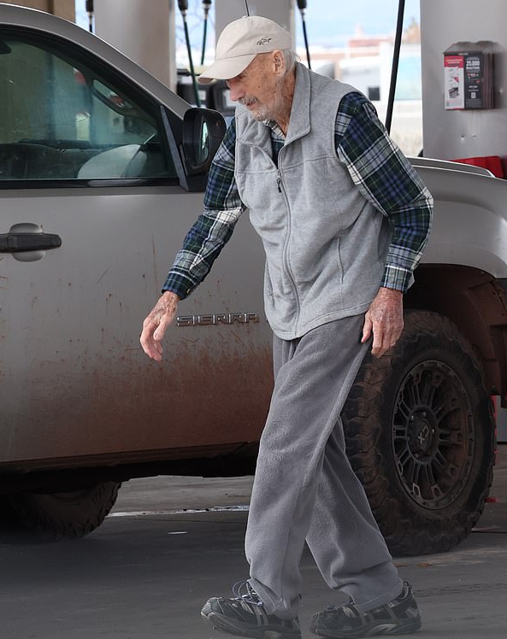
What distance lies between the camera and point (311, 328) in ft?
23.7

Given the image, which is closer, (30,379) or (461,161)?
(30,379)

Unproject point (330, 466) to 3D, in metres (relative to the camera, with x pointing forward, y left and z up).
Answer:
(7.38, -0.21, -0.40)

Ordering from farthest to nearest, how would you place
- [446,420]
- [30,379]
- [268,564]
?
[446,420] > [30,379] > [268,564]

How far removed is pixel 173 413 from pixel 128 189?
766mm

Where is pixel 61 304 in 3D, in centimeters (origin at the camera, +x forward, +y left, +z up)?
(867, 61, 5)

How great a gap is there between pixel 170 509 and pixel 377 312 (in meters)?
6.32

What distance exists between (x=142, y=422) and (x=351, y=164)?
6.95 ft

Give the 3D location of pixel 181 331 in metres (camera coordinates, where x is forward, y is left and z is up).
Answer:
(9.13, 0.24, -0.04)

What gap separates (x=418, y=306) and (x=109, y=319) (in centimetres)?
215

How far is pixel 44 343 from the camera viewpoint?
340 inches

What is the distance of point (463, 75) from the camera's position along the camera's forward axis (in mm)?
15461

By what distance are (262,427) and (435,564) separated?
782mm

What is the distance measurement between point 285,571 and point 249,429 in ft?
7.68

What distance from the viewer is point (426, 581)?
9053 mm

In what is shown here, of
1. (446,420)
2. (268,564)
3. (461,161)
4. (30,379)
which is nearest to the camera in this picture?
(268,564)

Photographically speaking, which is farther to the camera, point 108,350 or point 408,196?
point 108,350

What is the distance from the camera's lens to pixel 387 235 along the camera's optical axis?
7463 mm

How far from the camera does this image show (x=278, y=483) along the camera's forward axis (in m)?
7.17

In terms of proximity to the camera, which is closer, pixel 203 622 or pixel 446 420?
pixel 203 622

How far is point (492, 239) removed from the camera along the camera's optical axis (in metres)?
10.2

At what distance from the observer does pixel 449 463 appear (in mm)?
10125

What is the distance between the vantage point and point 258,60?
7182 mm
